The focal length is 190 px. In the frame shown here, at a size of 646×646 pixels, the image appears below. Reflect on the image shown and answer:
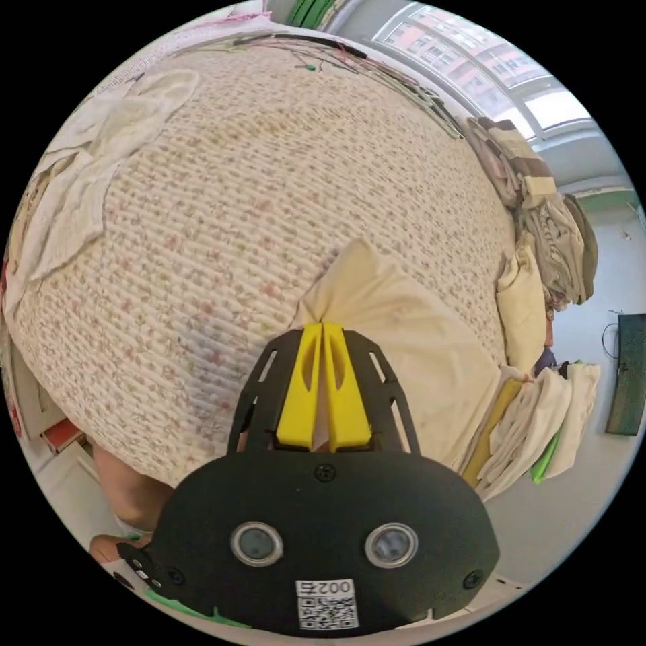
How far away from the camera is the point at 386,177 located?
0.753 feet

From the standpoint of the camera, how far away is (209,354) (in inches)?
6.30

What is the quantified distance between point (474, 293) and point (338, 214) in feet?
0.942

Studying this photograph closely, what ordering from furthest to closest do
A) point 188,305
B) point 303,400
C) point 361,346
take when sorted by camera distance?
point 188,305 → point 361,346 → point 303,400

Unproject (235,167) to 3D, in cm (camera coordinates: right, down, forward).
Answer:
(-10.9, -19.3, 16.3)

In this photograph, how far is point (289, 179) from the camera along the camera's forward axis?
0.602 ft

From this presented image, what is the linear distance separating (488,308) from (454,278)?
0.447 feet

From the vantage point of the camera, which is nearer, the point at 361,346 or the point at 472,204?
the point at 361,346

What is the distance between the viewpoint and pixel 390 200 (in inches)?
8.97

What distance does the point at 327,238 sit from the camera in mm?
196

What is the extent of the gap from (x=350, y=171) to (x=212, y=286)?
0.767ft

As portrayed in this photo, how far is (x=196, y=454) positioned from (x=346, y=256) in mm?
276

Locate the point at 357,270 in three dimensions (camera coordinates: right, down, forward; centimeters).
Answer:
(3.4, -6.2, 19.6)

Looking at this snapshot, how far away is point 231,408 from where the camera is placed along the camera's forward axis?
165 mm

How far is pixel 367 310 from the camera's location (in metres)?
0.202

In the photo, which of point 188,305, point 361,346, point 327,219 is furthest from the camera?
point 327,219

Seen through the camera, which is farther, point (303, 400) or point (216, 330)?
point (216, 330)

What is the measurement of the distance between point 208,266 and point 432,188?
15.30 inches

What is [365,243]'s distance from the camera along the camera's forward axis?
19.9 cm

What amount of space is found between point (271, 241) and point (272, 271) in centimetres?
3.3

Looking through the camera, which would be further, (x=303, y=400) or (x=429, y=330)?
(x=429, y=330)

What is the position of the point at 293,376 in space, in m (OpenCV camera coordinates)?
(-0.014, 0.022, 0.081)

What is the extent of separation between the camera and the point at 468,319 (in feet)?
0.898
